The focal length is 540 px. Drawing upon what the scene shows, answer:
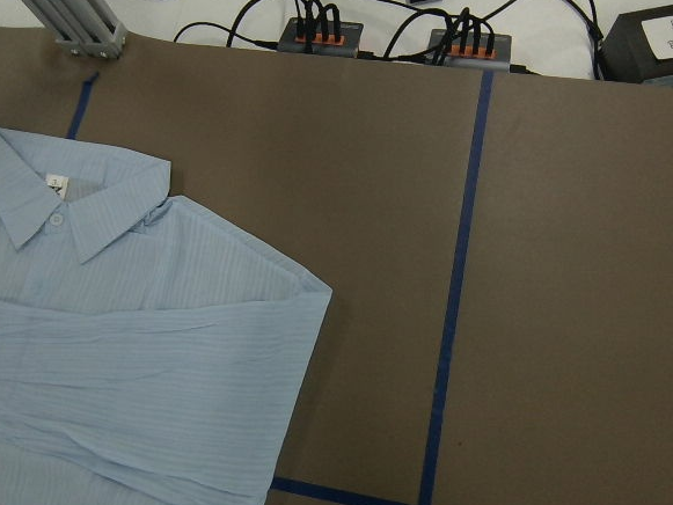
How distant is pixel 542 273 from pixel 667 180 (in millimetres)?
141

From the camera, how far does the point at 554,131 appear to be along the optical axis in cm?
49.1

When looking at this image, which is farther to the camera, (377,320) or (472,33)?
(472,33)

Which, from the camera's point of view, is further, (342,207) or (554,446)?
(342,207)

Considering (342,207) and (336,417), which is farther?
(342,207)

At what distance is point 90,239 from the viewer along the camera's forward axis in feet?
1.66

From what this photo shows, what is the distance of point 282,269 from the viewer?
1.571 ft

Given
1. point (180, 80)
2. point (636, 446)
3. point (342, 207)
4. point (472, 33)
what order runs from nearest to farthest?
point (636, 446) < point (342, 207) < point (180, 80) < point (472, 33)

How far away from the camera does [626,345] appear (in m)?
0.43

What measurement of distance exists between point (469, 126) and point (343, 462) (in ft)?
1.05

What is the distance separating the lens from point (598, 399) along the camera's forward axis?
42.2 centimetres

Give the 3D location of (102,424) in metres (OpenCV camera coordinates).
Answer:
(-0.200, 0.147, 0.457)

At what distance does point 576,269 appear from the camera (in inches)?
17.84

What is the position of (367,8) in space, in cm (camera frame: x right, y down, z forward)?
(3.9, -30.5, 67.5)

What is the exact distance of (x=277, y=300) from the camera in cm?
47.1

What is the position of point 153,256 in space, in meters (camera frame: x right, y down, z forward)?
(-0.169, 0.004, 0.497)

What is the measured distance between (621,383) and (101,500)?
0.43 m

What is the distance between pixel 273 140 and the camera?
520 millimetres

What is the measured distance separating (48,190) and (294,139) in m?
0.25

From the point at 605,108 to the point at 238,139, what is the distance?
34.5 cm

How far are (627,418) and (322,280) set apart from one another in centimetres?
26.9

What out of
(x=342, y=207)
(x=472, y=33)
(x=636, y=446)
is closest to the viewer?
(x=636, y=446)

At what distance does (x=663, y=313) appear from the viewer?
435 mm
